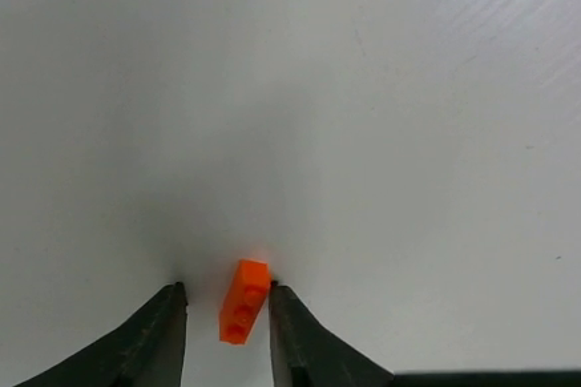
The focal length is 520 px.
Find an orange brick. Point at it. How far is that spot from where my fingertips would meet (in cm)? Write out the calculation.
Where the fingertips would meet: pixel (226, 297), depth ≈ 14.9 cm
Orange brick: pixel (245, 301), depth ≈ 14.3 cm
Ahead = object depth − fingertip depth = 14.3 − 14.9 = -0.6 cm
Right of the fingertips ≈ 0.6 cm
Down from the fingertips ≈ 0.0 cm
Total distance = √(ahead² + right² + down²) = √((-0.6)² + 0.6² + 0.0²) = 0.8 cm
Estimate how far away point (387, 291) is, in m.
0.154
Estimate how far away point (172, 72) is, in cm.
11.1
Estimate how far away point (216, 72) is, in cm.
11.2
